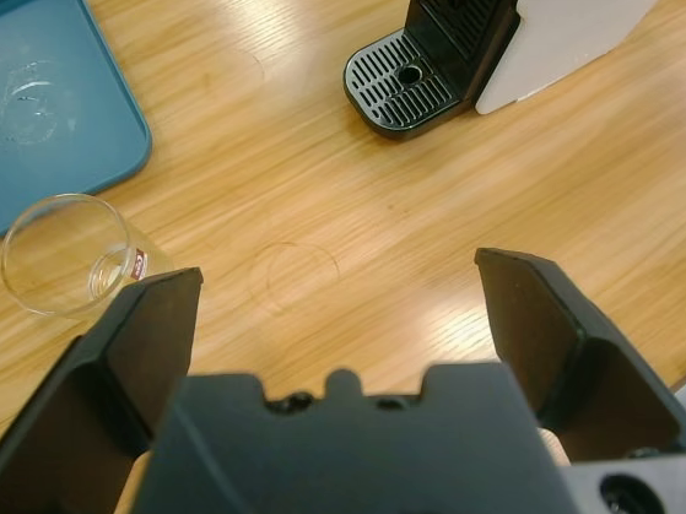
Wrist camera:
**I need the actual distance from the spot at pixel (568, 96) to the spot at pixel (19, 182), not the on-screen one. Give it in inches. Number only.**
19.4

**farther from camera: the spot at pixel (568, 96) than the spot at pixel (114, 198)?**
Yes.

**Can you tell how far the tumbler at pixel (68, 250) is from the camera, in inches? Number only.**
11.5

**How far is the spot at pixel (19, 182) from me, looking through this camera, in inches? Number only.**
12.0

**Depth estimate for the spot at pixel (685, 313), please. Give it in inches. Number only.**
11.8

**The spot at pixel (265, 304) is how far from the camera, in inches? Number only.**
11.3

**How far is the spot at pixel (335, 339) located from the tumbler at pixel (68, 250), in inches? Number only.**
8.9

